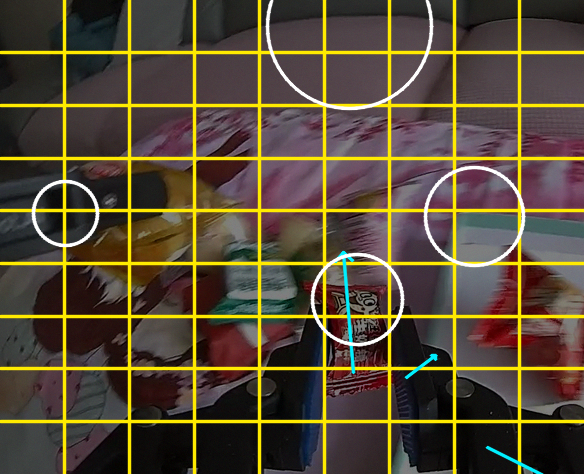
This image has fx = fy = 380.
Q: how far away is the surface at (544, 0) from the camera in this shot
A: Around 59.0 cm.
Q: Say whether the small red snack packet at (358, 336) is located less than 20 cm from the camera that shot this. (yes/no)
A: Yes.
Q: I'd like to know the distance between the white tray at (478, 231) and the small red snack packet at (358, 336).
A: Around 17.4 cm.
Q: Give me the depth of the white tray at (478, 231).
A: Around 24.5 cm.
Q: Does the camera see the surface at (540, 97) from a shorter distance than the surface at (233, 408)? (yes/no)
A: No.
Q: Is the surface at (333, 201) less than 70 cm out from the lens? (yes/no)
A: Yes.
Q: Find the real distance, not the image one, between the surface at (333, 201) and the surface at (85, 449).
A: Around 29.5 cm.
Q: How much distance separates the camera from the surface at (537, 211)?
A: Around 25.3 cm.
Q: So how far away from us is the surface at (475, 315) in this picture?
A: Around 21.5 cm.
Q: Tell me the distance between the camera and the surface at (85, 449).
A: Around 21.5 cm.
